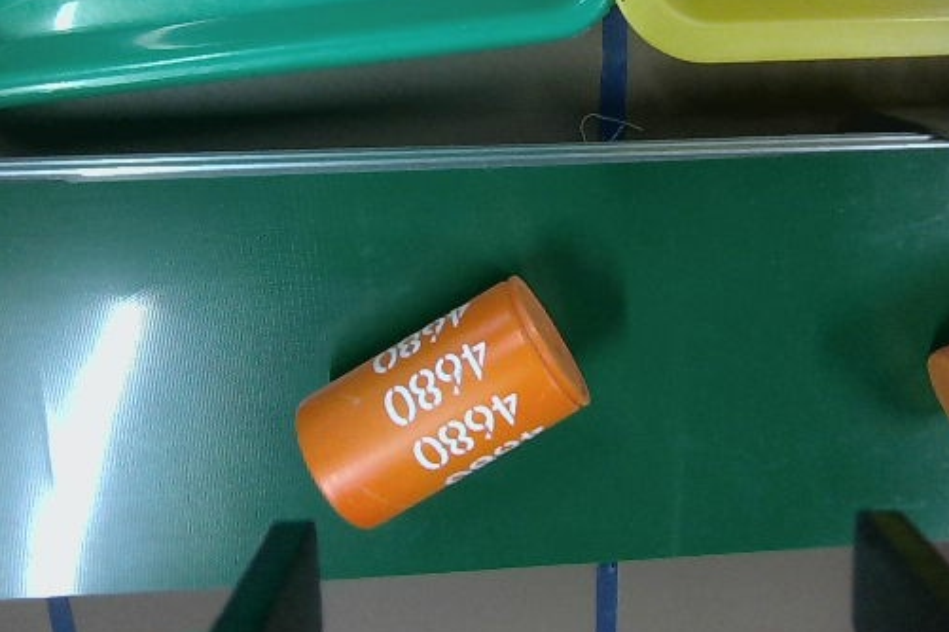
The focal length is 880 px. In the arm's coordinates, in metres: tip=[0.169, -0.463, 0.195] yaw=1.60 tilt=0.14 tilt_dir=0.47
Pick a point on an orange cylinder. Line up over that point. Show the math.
Orange cylinder: at (483, 379)
Spot straight below the gripper: (539, 359)
Error right in the picture ≈ -0.016 m
Error up in the picture ≈ -0.007 m
Picture right, in the arm's axes = (cos(yaw), sin(yaw)) = (cos(1.60), sin(1.60)) = (-0.029, 1.000)
Picture up, in the arm's axes = (-sin(yaw), cos(yaw)) = (-1.000, -0.029)
Move = error right * picture right + error up * picture up = -0.016 * (-0.029, 1.000) + (-0.007) * (-1.000, -0.029) = (0.007, -0.016) m
New position = tip + move = (0.169, -0.463) + (0.007, -0.016) = (0.176, -0.479) m
Length of the move = sqrt(0.007^2 + (-0.016)^2) = 0.017 m
Lined up before moving (within 0.02 m)? 0.017 < 0.02, so yes
